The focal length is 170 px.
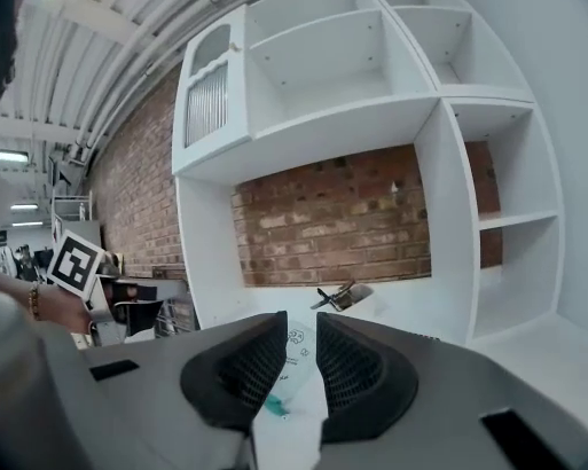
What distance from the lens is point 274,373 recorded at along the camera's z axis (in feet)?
0.310

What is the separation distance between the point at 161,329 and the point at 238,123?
1300 mm

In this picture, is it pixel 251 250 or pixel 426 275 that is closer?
pixel 426 275

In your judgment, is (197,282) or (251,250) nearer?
(197,282)

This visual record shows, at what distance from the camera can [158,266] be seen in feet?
3.268

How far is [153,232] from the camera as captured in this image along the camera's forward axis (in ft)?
3.467

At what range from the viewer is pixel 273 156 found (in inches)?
18.67

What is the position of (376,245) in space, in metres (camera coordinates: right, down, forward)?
(0.292, 0.040, 0.577)

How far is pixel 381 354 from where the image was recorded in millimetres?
57

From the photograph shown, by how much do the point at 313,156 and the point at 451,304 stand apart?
0.556m

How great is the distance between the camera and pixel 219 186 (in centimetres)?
63.8

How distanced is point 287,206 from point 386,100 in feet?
1.623

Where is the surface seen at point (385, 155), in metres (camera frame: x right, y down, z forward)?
(0.323, -0.283, 0.535)

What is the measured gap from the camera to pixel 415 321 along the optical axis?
1.213ft

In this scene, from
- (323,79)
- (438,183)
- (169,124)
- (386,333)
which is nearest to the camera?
(386,333)

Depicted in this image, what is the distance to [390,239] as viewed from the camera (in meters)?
0.558

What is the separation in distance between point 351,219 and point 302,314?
380mm

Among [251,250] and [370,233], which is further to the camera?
[251,250]

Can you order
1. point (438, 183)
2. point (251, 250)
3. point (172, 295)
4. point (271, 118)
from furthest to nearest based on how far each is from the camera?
point (251, 250), point (271, 118), point (438, 183), point (172, 295)

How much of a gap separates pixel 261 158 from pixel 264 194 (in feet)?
0.789

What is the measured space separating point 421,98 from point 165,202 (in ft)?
4.275

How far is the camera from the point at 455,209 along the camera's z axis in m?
0.273

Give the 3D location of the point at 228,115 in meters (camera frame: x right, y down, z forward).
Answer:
(-0.164, -0.293, 0.364)
